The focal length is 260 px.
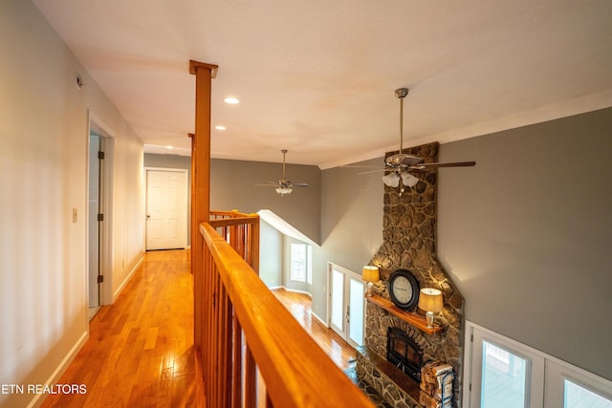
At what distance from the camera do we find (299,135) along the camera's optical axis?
4.36 meters

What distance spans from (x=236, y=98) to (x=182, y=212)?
471 cm

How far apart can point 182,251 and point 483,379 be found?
19.8 ft

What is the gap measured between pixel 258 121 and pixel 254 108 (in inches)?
21.6

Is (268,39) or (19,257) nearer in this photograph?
(19,257)

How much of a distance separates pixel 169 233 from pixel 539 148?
7.21 meters

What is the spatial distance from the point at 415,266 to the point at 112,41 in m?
4.86

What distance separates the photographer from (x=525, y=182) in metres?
3.17

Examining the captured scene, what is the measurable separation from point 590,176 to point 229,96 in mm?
3735

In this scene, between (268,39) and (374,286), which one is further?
(374,286)

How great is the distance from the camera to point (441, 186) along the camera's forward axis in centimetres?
420

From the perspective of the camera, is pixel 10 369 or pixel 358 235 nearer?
pixel 10 369

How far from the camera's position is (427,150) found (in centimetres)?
434

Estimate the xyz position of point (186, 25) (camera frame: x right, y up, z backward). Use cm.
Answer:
(-75, 112, -165)

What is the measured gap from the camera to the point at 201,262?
1.87 metres

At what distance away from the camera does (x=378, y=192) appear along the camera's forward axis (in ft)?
18.4

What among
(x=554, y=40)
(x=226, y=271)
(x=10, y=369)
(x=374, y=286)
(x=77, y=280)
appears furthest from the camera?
(x=374, y=286)

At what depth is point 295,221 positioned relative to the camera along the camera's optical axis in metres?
7.62

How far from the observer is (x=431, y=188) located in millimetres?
4305

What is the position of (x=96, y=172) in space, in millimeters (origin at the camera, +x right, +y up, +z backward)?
(-2406, 362, -3027)

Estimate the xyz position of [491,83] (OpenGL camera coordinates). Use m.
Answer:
(1.66, 1.08, -2.37)

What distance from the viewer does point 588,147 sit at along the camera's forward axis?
2646 millimetres

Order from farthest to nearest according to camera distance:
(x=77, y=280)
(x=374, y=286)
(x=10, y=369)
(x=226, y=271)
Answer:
(x=374, y=286), (x=77, y=280), (x=10, y=369), (x=226, y=271)
